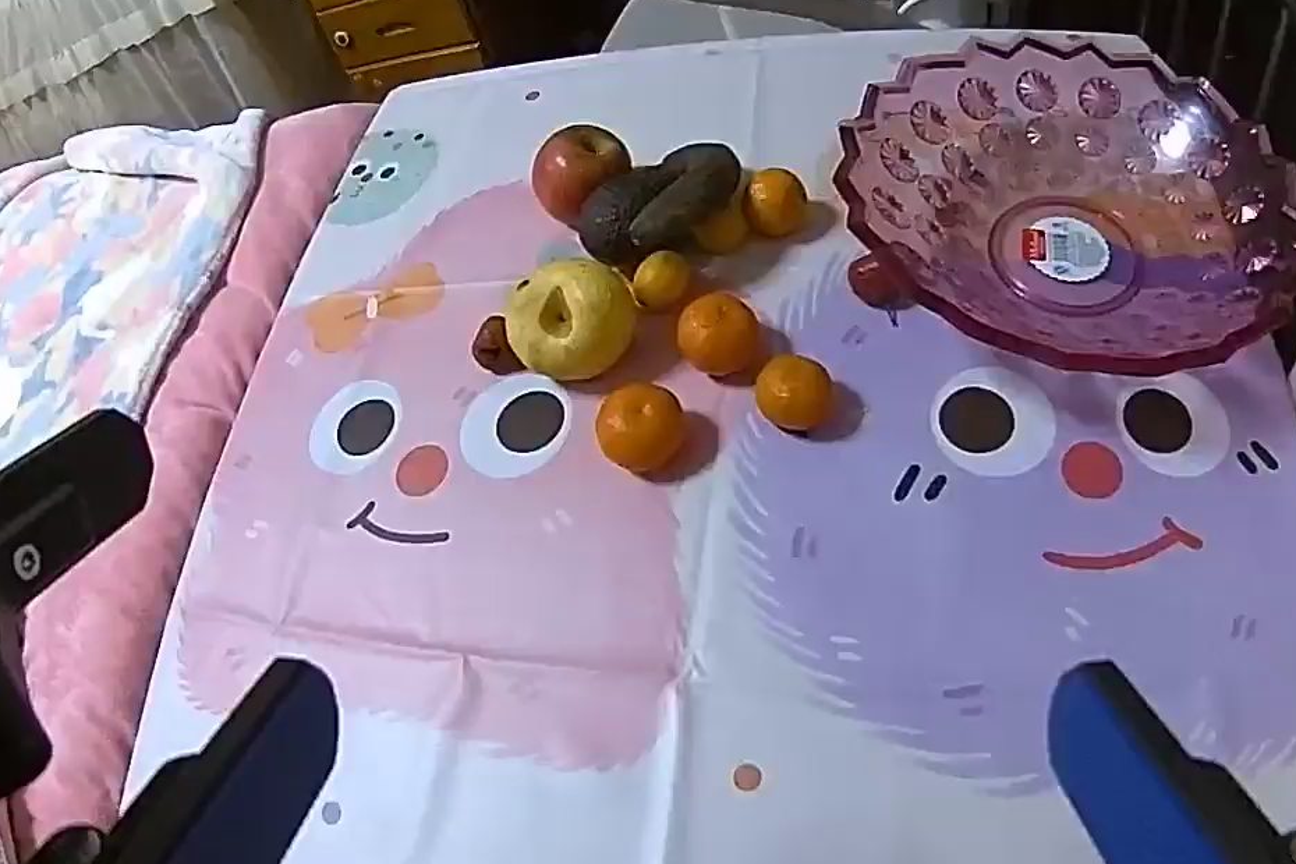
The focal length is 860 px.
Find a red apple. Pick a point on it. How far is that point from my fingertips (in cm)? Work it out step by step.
Where the fingertips would meet: at (701, 654), depth ~ 12.9 cm
Red apple: at (577, 160), depth ~ 52.0 cm
Ahead = object depth - fingertip depth = 52.0 - 12.9 = 39.1 cm
Right of the fingertips ~ -7.5 cm
Down from the fingertips ~ -19.9 cm
Distance = sqrt(ahead**2 + right**2 + down**2) = sqrt(39.1**2 + (-7.5)**2 + (-19.9)**2) = 44.5 cm
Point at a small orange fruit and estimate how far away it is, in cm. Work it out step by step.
Position in the image: (638, 424)
Edges: (639, 383), (639, 473)
Size in pixels = 473 - 383 = 90 px
Real size ~ 4.5 cm
Distance from the camera = focal length * real size / size in pixels = 860 * 4.5 / 90 = 43.0 cm
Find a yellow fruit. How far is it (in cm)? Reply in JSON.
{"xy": [795, 393], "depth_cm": 42.7}
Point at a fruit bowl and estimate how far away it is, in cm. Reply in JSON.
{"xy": [1080, 204], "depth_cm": 49.2}
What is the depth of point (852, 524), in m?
0.41
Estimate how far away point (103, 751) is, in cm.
56.3
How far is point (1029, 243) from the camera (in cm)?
48.0
